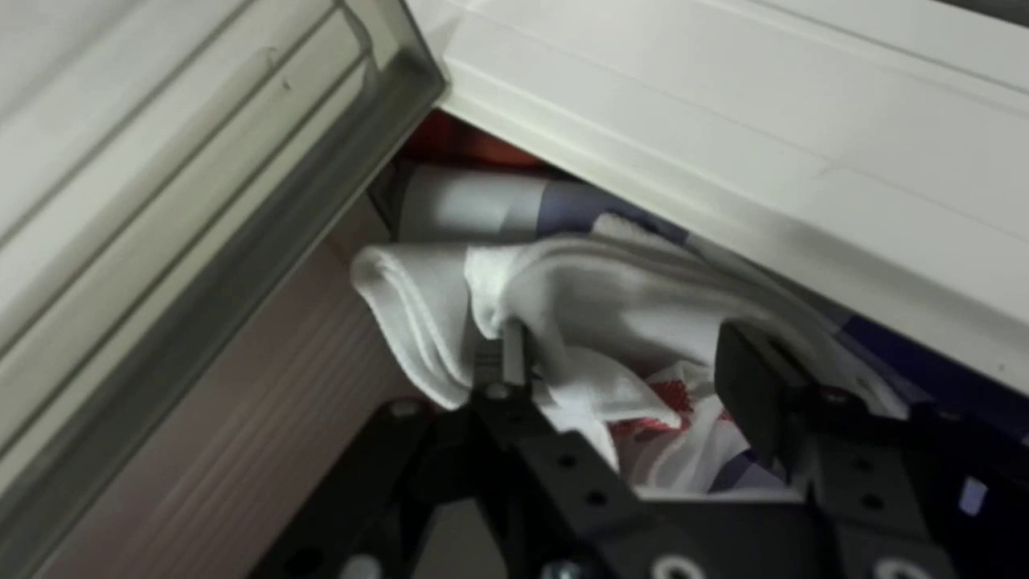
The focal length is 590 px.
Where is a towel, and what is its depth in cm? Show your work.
Location: (620, 302)
Opposite edges: (599, 217), (627, 419)
Apparent span = √((627 - 599)² + (419 - 217)²) = 204 px
True span ≈ 5.6 cm
Distance = focal length × true span / apparent span = 590 × 5.6 / 204 = 16.2 cm
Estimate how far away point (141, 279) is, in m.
0.106
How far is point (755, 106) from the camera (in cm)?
11.8
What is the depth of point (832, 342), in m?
0.144
